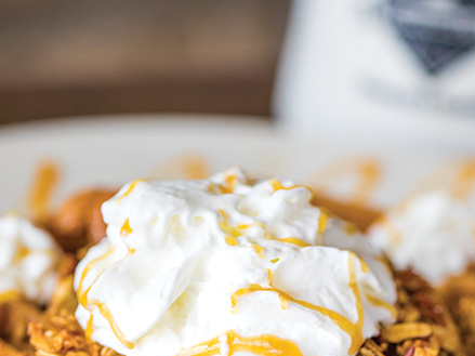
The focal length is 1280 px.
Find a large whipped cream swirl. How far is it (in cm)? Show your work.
Location: (229, 285)
Opposite edges: (76, 272), (394, 300)
Apparent span = √((394 - 76)² + (300 - 272)²) = 319 px
Real span ≈ 7.8 cm
Depth = focal length · real span / apparent span = 1280 · 7.8 / 319 = 31.3 cm
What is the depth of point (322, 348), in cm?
31.4
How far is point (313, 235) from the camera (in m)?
0.326
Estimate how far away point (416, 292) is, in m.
0.362
